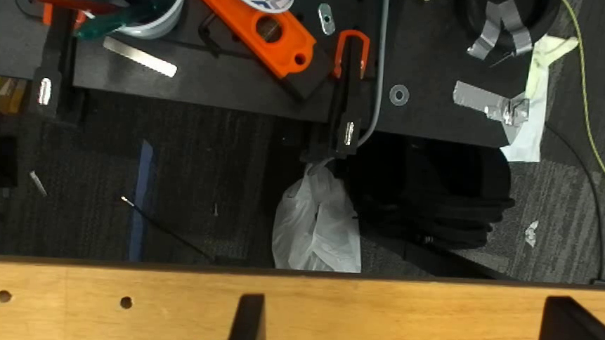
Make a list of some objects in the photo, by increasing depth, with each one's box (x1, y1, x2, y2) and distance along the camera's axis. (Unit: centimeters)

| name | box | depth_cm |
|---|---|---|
| metal washer | [389, 84, 410, 106] | 46.8 |
| silver tape strip | [453, 81, 529, 143] | 50.0 |
| white plastic bag | [272, 164, 361, 273] | 109.7 |

